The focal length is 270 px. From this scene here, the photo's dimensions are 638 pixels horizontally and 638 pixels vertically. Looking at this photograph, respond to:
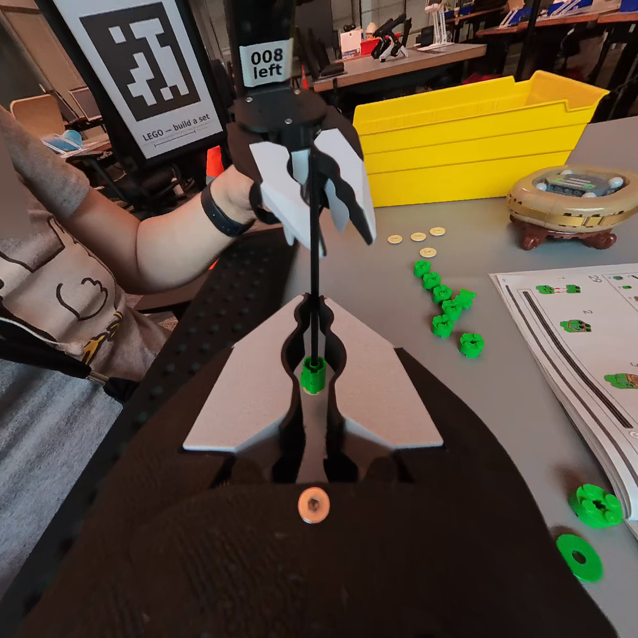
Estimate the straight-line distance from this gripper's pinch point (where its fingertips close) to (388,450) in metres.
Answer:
0.102

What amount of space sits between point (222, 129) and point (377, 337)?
790 mm

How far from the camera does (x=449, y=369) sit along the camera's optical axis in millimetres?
198

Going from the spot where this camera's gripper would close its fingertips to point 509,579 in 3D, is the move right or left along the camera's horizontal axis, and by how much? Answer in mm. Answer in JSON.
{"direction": "right", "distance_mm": 31}

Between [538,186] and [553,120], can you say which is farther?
[553,120]

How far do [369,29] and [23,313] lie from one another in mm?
6814

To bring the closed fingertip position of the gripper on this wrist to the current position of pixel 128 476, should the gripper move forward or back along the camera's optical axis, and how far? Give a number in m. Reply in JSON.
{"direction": "back", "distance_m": 0.095}

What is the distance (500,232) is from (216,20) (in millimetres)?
7455

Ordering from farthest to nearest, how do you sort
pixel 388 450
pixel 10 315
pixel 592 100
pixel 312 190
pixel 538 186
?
1. pixel 592 100
2. pixel 538 186
3. pixel 10 315
4. pixel 312 190
5. pixel 388 450

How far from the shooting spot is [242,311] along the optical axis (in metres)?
0.259

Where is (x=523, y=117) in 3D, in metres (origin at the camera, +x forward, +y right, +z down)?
(0.293, 0.223, -0.220)

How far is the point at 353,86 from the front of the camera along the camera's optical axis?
128.9 cm

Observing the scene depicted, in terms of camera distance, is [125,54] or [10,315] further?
[125,54]

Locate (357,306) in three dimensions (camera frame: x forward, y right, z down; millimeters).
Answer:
(263, 37, -12)

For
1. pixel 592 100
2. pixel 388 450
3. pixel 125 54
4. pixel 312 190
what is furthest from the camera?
pixel 125 54

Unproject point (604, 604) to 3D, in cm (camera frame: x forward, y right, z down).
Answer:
(11.1, 11.8, 11.8)

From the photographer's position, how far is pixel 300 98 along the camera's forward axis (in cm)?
21.4

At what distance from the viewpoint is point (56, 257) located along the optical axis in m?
0.262

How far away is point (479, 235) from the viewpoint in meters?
0.311

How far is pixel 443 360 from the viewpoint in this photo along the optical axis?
205 mm

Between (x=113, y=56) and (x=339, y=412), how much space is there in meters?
0.782

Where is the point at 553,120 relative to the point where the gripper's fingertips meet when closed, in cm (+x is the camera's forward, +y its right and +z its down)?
(13.7, 25.5, -20.2)

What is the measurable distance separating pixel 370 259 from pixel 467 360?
163mm

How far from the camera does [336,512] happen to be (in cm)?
4.9

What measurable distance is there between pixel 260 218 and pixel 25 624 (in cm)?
23.2

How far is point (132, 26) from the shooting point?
50.1cm

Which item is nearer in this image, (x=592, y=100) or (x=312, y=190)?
(x=312, y=190)
